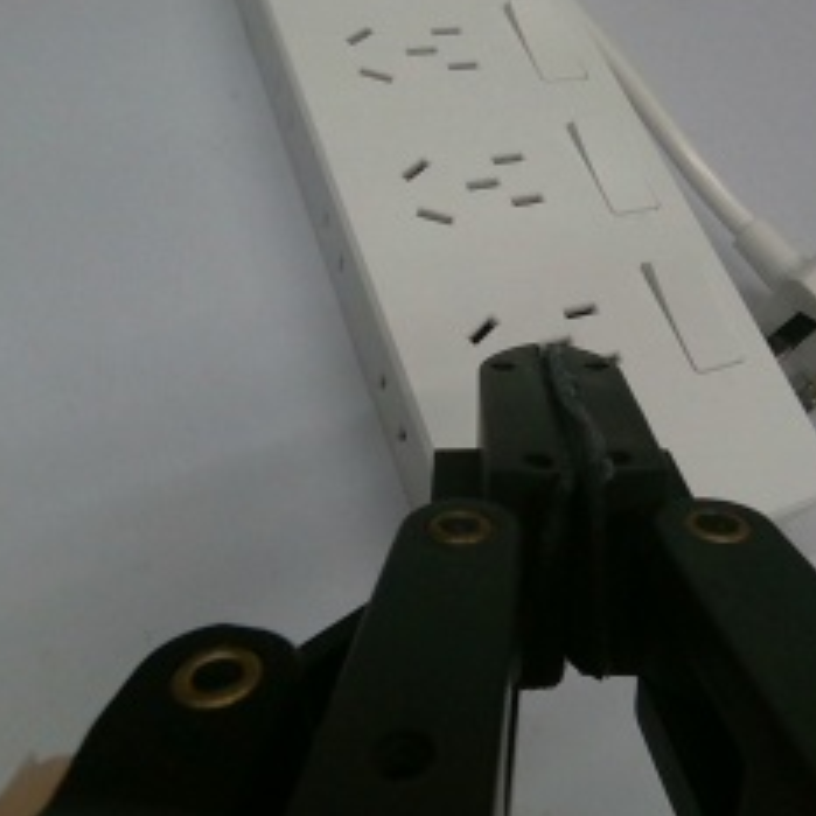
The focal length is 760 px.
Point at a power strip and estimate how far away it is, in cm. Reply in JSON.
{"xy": [509, 229], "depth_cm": 17.2}
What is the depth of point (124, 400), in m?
0.161
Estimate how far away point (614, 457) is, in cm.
8.6
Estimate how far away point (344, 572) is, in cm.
15.6
